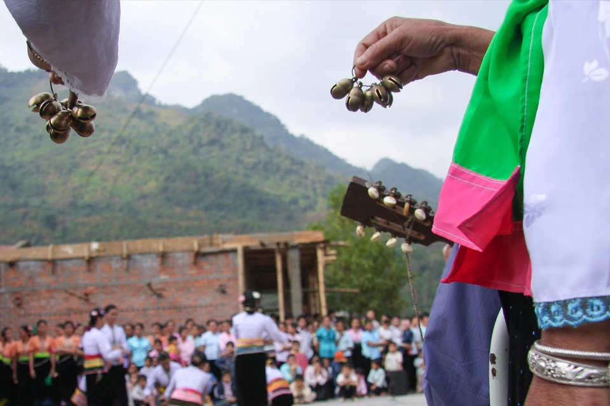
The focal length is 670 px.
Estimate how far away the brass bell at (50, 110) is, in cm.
172.1
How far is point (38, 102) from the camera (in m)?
1.748
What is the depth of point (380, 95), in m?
1.717
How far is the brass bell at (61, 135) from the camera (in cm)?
167.4
